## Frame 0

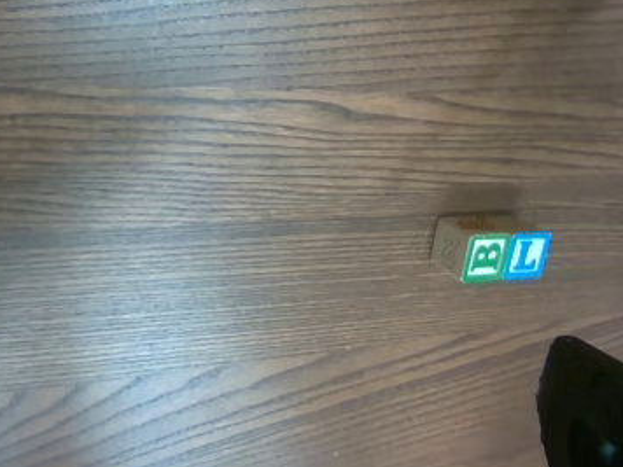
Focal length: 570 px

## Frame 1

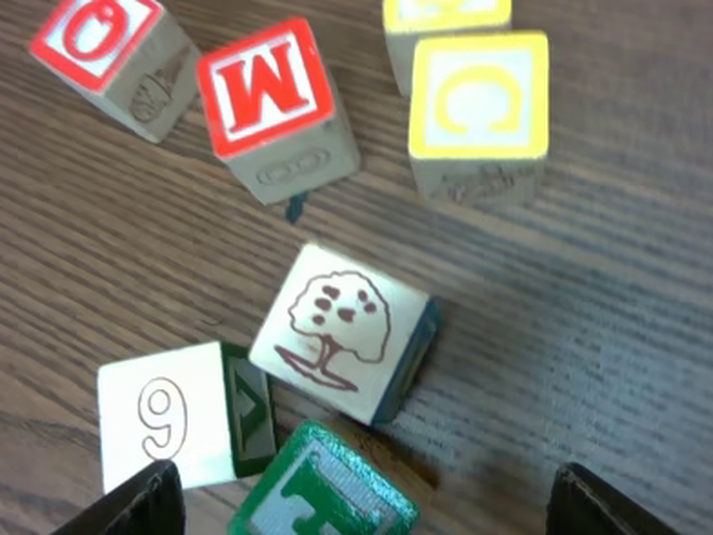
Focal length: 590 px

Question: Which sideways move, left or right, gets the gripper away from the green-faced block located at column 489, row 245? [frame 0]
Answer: Left

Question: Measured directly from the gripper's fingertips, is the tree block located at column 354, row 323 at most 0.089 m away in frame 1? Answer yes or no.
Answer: Yes

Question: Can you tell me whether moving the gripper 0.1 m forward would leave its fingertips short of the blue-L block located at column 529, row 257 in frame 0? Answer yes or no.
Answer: Yes

